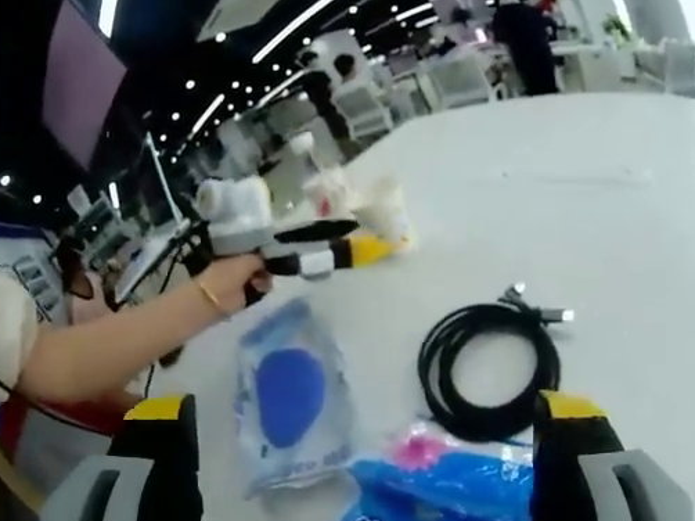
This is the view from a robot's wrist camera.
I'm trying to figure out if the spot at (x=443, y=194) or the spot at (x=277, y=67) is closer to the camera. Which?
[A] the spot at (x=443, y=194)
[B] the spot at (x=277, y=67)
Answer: [A] the spot at (x=443, y=194)
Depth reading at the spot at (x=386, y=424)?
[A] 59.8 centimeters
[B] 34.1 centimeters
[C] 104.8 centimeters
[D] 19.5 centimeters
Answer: [D] 19.5 centimeters
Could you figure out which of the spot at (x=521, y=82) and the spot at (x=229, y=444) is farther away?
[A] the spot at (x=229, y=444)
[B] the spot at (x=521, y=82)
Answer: [B] the spot at (x=521, y=82)
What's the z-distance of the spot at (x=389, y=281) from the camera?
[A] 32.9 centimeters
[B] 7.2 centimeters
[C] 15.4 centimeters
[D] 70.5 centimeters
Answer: [A] 32.9 centimeters
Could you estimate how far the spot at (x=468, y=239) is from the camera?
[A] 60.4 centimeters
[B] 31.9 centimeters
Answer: [B] 31.9 centimeters
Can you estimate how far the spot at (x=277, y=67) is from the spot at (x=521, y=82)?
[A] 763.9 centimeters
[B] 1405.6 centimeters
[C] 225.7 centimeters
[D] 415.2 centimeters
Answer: [D] 415.2 centimeters
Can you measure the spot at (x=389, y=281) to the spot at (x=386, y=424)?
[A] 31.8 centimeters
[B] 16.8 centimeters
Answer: [B] 16.8 centimeters
